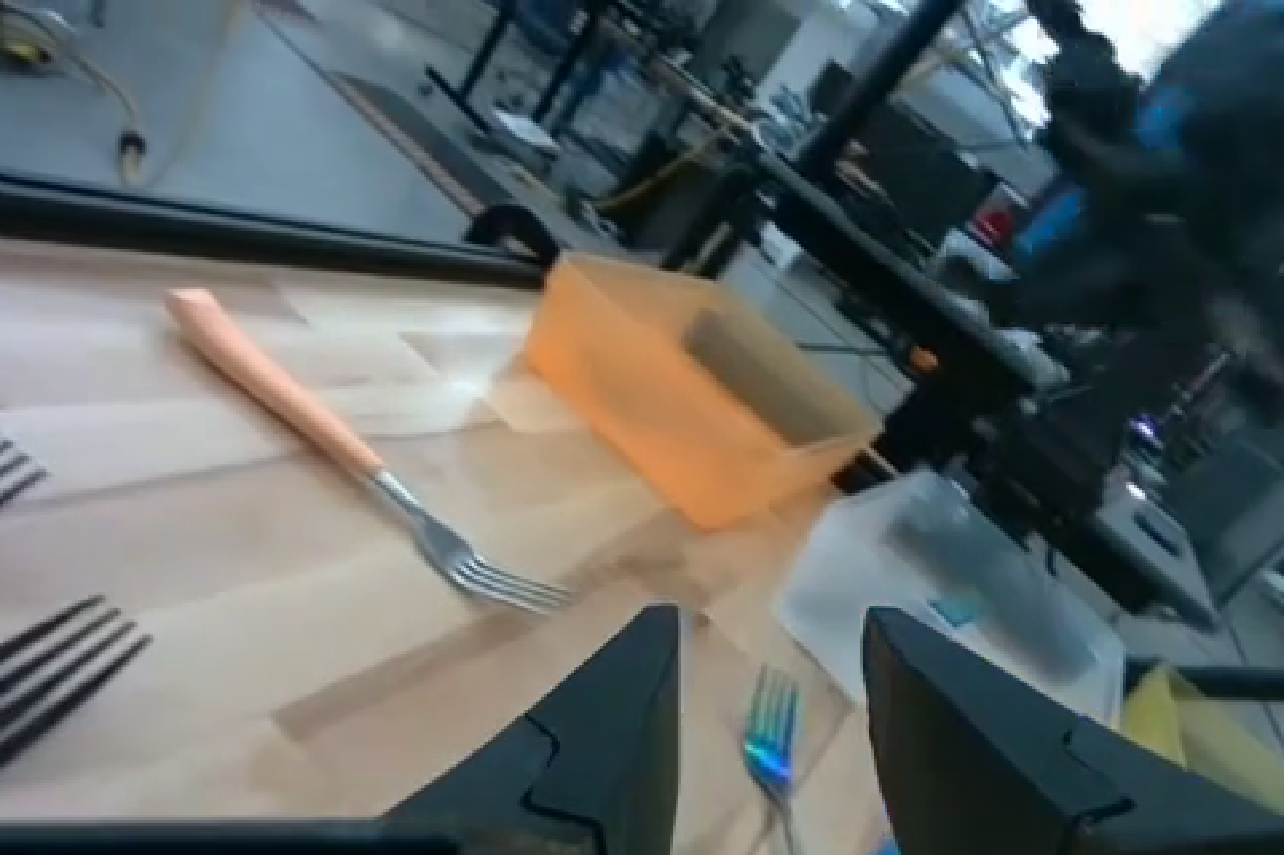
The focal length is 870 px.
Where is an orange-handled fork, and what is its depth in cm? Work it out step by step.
Position in the image: (341, 459)
Edges: (167, 305), (539, 612)
Size in pixels = sqrt((539 - 167)^2 + (612 - 305)^2) = 482 px
Actual size: about 19.3 cm
Depth = focal length * actual size / size in pixels = 870 * 19.3 / 482 = 34.8 cm
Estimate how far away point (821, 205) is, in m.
1.124
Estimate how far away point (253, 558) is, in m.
0.283
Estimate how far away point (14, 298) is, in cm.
30.8
